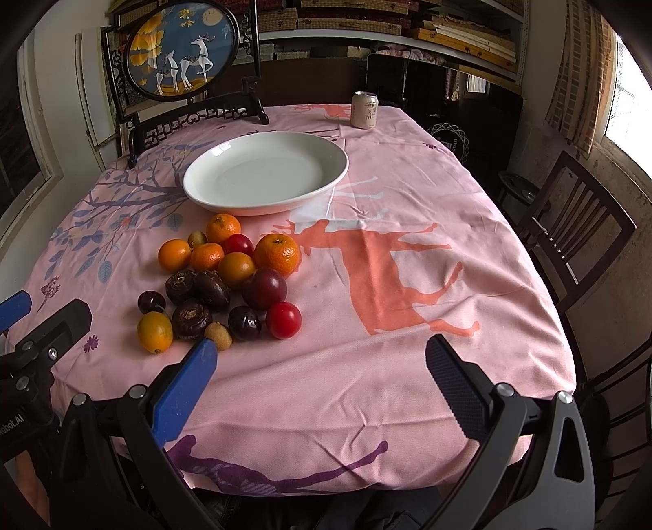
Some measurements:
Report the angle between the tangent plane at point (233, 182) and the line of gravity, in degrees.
88 deg.
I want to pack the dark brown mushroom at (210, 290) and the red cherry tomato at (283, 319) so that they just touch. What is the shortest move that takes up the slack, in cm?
4.0 cm.
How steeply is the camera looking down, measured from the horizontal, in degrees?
49 deg.
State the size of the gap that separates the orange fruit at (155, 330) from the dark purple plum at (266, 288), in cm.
7.3 cm.
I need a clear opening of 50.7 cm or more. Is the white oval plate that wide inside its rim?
No.
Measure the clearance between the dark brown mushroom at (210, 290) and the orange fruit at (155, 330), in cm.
3.5 cm.
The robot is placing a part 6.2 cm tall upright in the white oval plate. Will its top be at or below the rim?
No.
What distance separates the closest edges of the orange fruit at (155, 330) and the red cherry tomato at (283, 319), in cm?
8.8 cm.
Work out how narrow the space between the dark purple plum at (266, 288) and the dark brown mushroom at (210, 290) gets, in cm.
1.4 cm.
